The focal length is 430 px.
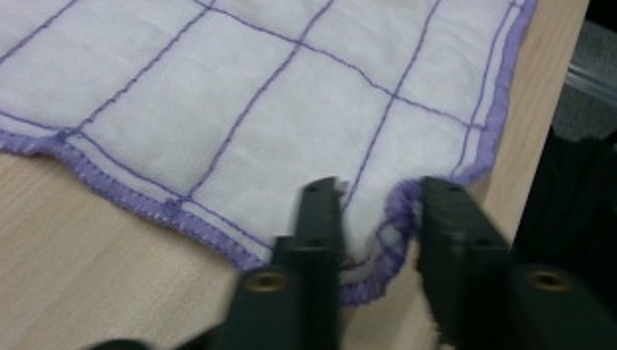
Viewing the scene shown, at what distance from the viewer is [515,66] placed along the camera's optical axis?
0.192 metres

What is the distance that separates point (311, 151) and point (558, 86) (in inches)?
4.87

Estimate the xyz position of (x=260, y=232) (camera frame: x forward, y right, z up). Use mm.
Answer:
(136, -15, -18)

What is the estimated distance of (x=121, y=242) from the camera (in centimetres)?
13.1

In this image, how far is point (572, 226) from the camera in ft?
0.836

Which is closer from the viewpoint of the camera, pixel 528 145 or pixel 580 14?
pixel 528 145

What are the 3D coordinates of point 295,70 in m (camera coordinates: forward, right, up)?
(0.177, -0.005, 0.043)

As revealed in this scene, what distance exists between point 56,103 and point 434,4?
16.9 cm

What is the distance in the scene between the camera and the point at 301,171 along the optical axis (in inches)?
5.92

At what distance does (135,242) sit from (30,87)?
0.074 metres

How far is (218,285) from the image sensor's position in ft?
0.415

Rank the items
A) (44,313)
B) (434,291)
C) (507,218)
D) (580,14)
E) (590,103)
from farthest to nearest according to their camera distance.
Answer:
1. (590,103)
2. (580,14)
3. (507,218)
4. (44,313)
5. (434,291)

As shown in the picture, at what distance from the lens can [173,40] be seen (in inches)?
7.05

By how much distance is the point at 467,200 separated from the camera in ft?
0.300

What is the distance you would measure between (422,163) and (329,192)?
0.218 feet

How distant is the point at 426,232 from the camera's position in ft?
0.303

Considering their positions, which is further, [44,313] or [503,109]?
[503,109]

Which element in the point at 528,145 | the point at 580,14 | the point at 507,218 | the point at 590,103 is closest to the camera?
the point at 507,218

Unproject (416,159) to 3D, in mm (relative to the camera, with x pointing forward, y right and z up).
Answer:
(158, 40, 6)

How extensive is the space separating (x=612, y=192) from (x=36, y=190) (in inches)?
11.64

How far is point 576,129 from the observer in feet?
3.278

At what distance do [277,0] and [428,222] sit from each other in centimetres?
14.7

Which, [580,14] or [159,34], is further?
[580,14]
